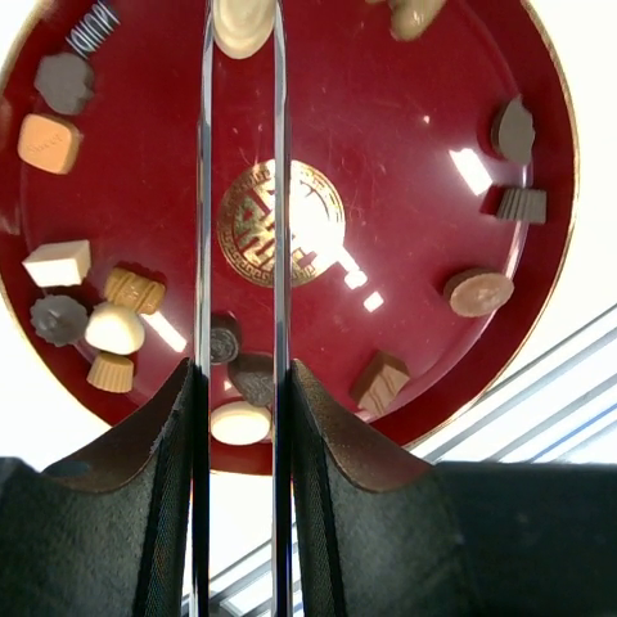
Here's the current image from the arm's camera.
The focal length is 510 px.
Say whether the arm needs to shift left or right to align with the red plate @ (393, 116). right
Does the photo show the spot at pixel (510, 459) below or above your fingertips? below
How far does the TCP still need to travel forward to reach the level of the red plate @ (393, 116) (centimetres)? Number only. 16.1
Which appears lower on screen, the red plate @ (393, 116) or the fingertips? the fingertips
